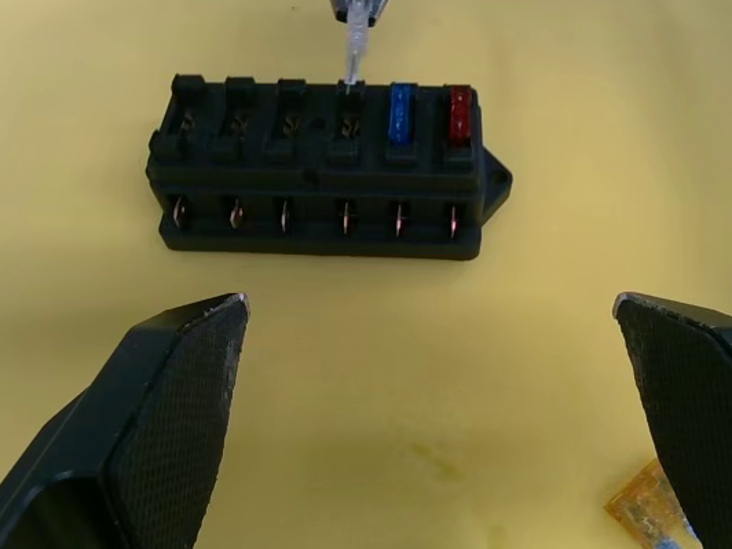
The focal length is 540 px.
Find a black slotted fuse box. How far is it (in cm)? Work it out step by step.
Position in the image: (286, 167)
Endpoints: (149, 161), (510, 175)
Apparent span = √((510 − 149)² + (175 − 161)²) = 361 px
Physical span ≈ 10.3 cm
Distance from the camera = focal length × physical span / apparent span = 540 × 10.3 / 361 = 15.4 cm
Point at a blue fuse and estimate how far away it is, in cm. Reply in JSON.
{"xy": [402, 91], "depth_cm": 14.8}
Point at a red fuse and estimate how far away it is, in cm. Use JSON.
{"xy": [460, 92], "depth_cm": 14.7}
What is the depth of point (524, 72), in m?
0.196
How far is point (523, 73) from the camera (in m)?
0.196
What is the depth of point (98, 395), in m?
0.063
